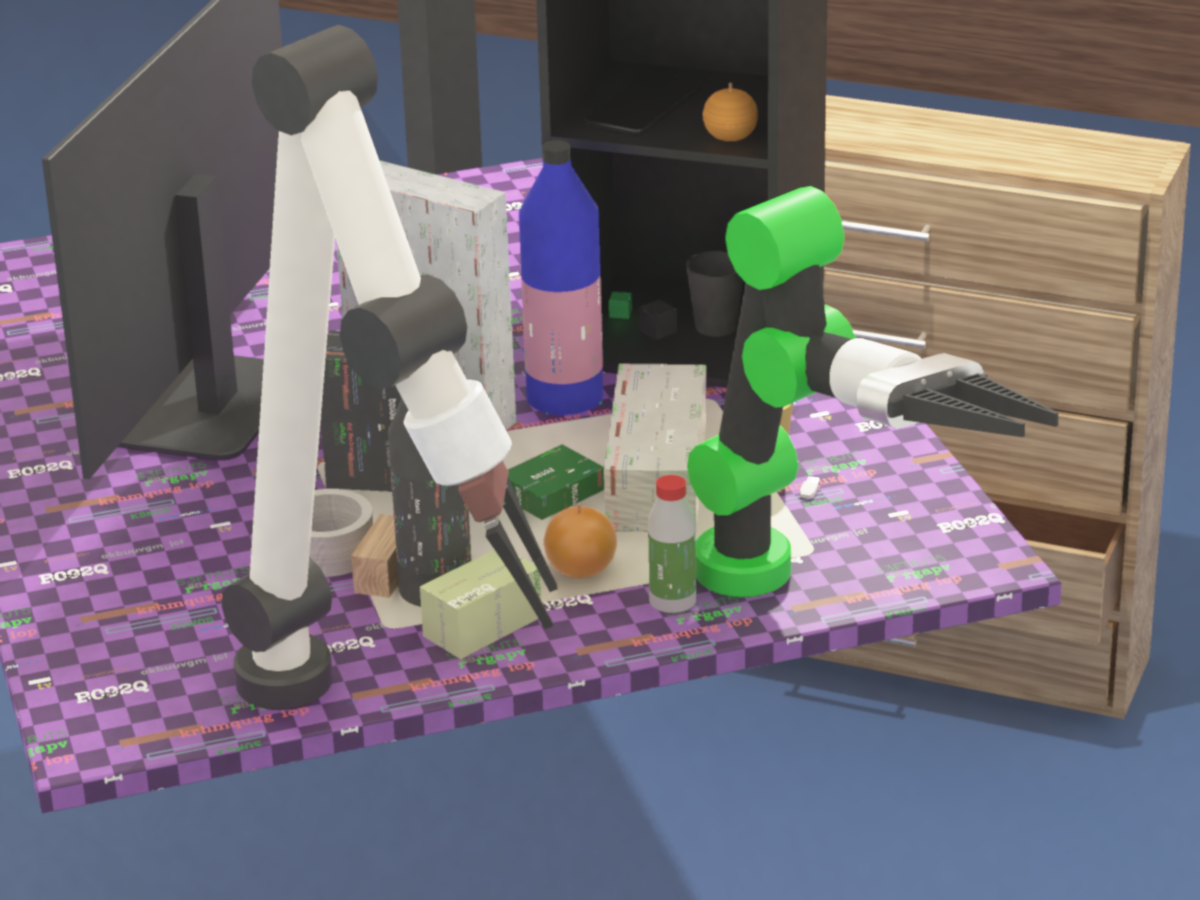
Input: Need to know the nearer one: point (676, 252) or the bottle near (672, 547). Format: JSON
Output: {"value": "bottle near (672, 547)"}
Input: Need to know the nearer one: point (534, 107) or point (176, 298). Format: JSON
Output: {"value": "point (176, 298)"}
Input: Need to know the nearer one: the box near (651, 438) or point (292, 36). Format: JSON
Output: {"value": "box near (651, 438)"}
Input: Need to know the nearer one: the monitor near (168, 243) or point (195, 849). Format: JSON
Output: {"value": "monitor near (168, 243)"}
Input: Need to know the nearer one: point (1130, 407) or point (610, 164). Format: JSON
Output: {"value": "point (610, 164)"}
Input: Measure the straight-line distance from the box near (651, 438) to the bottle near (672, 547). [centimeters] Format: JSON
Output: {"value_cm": 22}
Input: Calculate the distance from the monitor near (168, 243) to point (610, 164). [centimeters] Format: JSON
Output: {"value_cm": 59}
